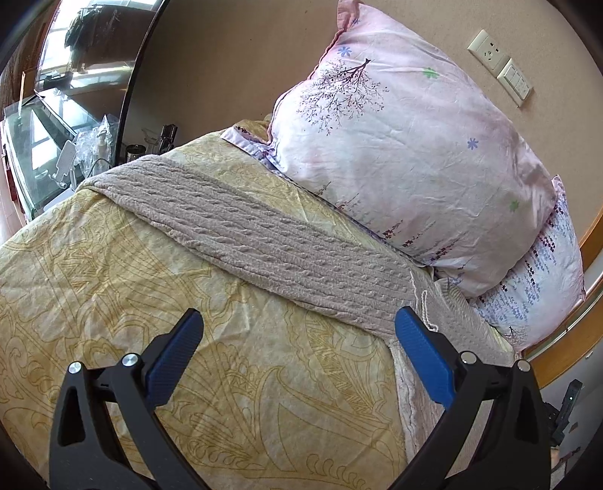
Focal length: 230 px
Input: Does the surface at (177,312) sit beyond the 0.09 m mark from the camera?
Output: yes
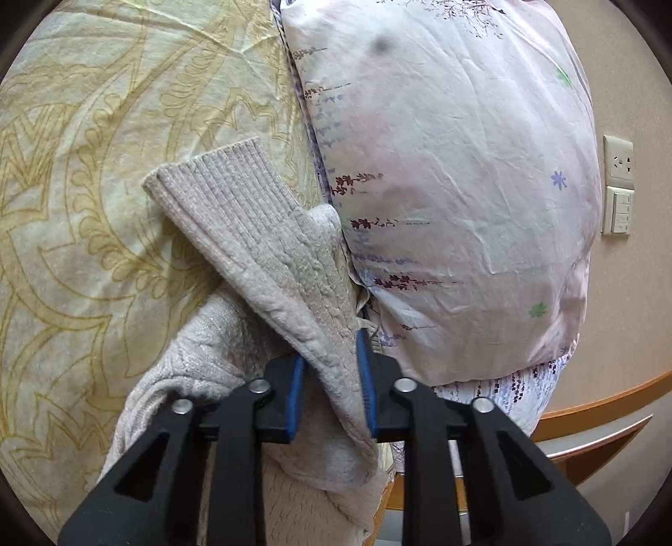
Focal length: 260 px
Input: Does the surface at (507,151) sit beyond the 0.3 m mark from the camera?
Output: no
